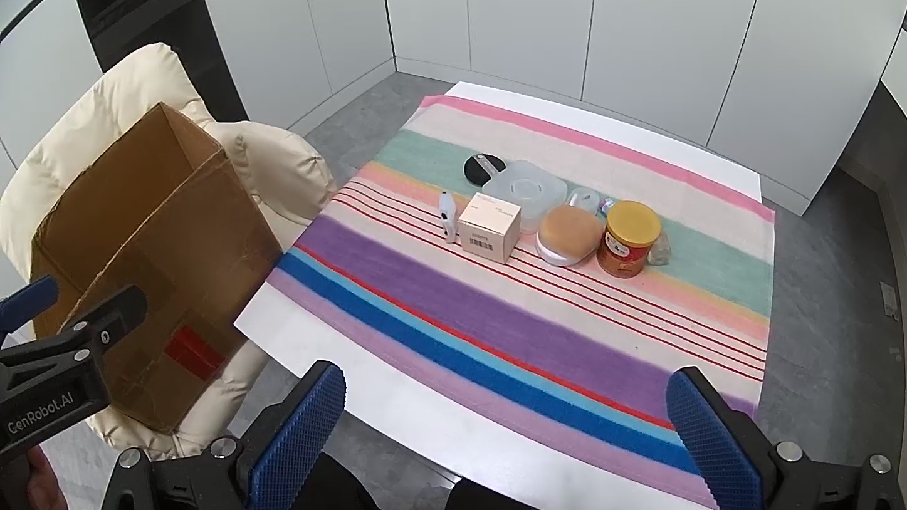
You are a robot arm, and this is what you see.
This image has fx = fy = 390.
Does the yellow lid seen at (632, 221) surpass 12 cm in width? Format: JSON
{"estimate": false}
